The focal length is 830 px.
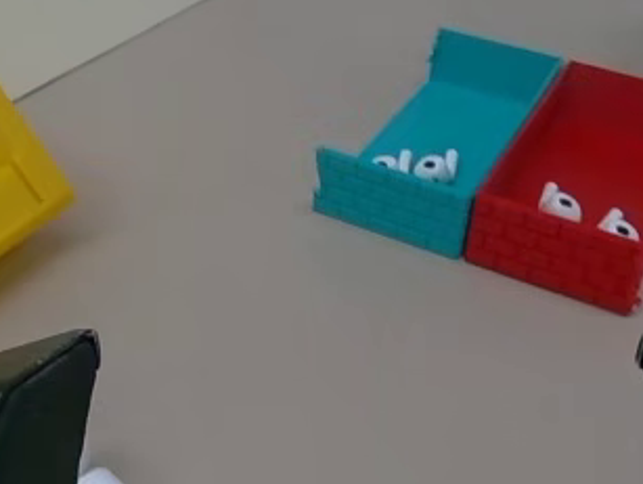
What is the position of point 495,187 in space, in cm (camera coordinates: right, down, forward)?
(7.4, -2.3, 35.8)

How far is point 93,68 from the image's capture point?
46.4 cm

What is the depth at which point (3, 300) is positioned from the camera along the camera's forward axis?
1.041 feet

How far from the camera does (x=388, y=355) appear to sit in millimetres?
306

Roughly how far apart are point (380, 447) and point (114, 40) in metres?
0.316

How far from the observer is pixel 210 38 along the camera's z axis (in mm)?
500

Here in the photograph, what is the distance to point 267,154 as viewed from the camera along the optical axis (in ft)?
1.329

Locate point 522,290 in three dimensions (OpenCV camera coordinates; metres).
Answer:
(0.082, 0.020, 0.339)

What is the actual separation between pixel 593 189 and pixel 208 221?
17.9cm

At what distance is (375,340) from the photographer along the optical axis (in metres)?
0.311

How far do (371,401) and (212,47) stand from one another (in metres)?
0.277

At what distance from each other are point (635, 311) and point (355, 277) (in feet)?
0.371

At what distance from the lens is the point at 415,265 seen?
13.68 inches

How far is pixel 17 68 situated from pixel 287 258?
214mm

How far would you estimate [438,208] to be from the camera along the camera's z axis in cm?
34.5

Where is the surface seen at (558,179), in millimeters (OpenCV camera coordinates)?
(111, -29, 395)

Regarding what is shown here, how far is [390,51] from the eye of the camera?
496 millimetres
